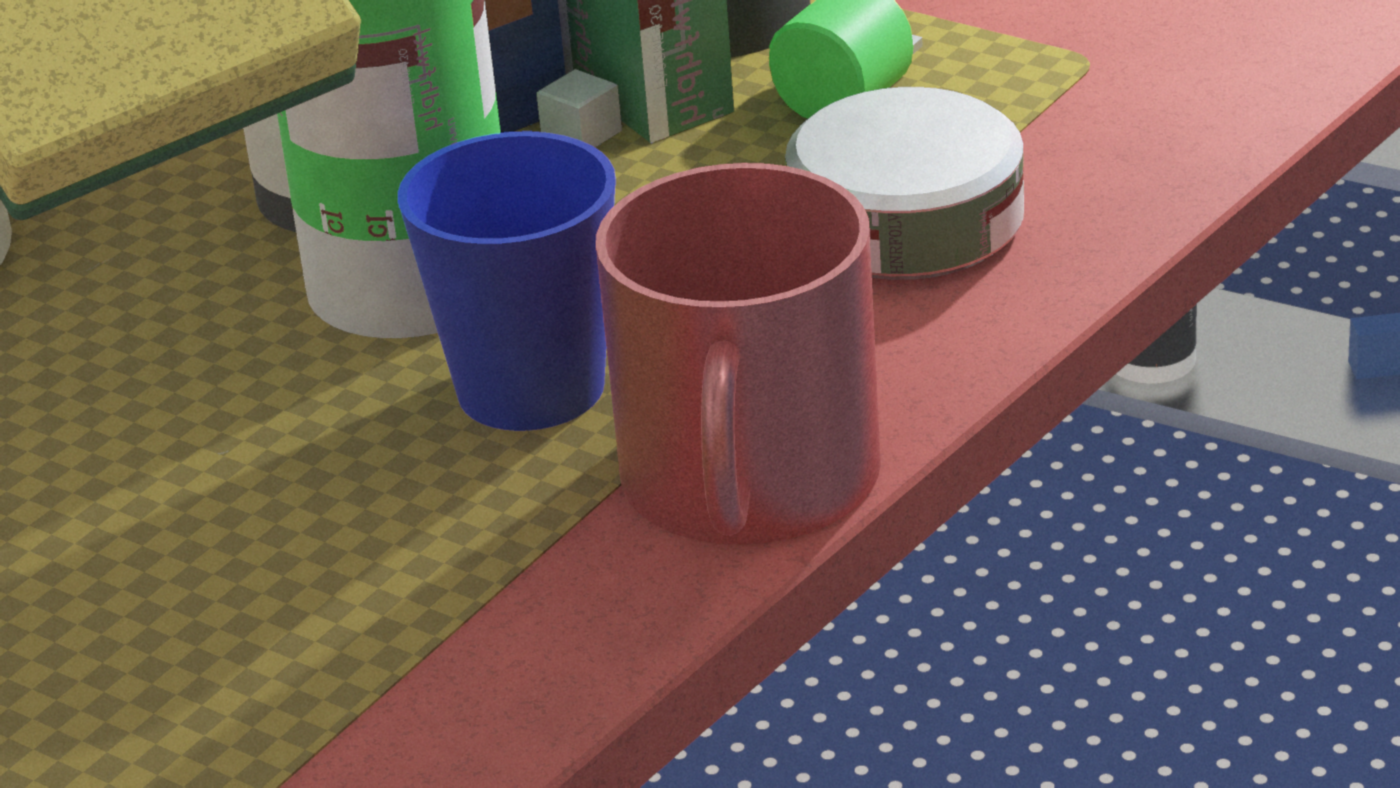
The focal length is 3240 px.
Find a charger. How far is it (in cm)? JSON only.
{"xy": [840, 52], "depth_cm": 121.8}
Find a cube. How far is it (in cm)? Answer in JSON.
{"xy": [580, 108], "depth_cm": 122.6}
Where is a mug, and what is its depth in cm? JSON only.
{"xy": [743, 374], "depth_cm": 98.9}
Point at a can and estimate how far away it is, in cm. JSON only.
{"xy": [920, 175], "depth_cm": 113.8}
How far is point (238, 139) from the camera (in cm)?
126.7
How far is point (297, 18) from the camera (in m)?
0.78
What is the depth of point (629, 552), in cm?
102.9
